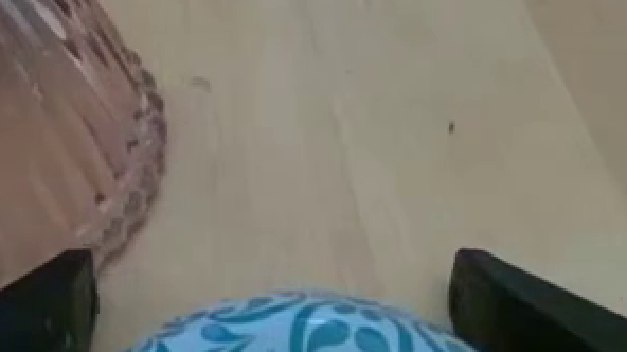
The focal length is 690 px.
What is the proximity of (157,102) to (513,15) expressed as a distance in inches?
2.84

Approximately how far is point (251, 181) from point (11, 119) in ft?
0.135

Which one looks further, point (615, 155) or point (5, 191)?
point (615, 155)

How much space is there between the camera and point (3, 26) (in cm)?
8.9

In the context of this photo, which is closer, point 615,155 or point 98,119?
point 98,119

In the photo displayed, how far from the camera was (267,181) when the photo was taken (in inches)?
4.64

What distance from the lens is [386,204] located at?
0.118 m

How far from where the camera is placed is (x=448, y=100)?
130 mm

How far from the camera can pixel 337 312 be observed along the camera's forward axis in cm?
7.8

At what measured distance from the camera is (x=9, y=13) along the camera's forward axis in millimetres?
90

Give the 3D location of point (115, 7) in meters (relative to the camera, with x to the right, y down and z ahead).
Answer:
(-0.040, -0.034, 0.135)

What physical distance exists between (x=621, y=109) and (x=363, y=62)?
4.7 cm

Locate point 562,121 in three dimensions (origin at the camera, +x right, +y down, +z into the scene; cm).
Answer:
(4.3, -1.0, 13.0)

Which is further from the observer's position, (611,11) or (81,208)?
(611,11)

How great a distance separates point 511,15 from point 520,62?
1.2 cm

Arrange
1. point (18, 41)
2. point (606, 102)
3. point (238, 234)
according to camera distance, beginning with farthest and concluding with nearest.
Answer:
point (606, 102) > point (238, 234) > point (18, 41)

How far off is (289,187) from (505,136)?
4.0 centimetres

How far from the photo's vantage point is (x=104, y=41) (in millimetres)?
109

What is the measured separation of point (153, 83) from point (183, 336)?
6.2 centimetres

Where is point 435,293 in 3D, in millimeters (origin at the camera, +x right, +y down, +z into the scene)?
(18, 18, 110)

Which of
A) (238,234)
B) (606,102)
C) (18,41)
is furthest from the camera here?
(606,102)

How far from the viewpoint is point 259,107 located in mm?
126

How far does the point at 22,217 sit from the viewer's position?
97 mm
